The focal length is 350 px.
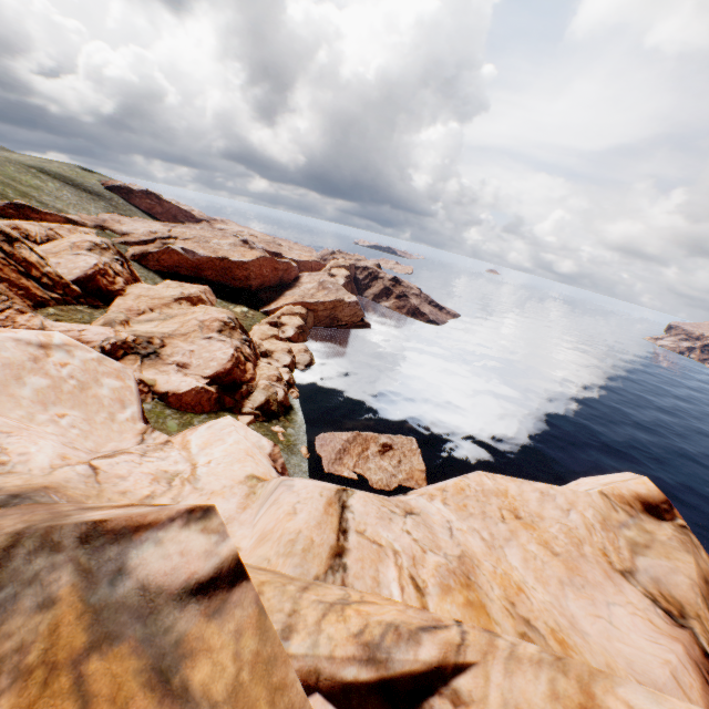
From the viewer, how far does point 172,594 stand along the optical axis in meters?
3.63

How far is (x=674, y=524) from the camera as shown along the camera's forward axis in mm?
13875

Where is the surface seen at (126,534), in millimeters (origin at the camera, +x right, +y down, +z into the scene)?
(-2478, 1960, 3859)

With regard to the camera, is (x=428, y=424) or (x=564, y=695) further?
(x=428, y=424)

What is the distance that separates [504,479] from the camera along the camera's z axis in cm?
1405

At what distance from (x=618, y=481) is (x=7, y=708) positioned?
830 inches

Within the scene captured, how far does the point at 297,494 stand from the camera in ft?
30.8

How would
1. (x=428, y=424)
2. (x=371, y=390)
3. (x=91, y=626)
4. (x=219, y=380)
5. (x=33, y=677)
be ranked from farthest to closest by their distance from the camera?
(x=371, y=390) > (x=428, y=424) > (x=219, y=380) > (x=91, y=626) > (x=33, y=677)

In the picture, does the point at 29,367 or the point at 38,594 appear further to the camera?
the point at 29,367

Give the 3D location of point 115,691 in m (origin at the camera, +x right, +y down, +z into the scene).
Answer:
(-1.91, 2.70, 2.84)

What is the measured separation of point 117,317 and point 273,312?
36189 millimetres

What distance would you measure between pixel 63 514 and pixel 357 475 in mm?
38445

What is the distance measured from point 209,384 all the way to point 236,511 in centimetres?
3420

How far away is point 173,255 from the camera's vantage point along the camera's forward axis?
7000 centimetres

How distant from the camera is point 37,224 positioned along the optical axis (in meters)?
55.3

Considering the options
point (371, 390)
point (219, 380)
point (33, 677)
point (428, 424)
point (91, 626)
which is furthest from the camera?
point (371, 390)

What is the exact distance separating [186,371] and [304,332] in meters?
31.8

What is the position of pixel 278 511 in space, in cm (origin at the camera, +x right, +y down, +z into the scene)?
(-190, 393, 888)

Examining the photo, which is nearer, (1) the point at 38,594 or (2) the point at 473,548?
(1) the point at 38,594

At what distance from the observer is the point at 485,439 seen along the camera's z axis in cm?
5431

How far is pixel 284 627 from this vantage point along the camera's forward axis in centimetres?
530

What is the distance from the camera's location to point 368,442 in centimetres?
4403

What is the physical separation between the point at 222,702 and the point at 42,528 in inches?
94.2
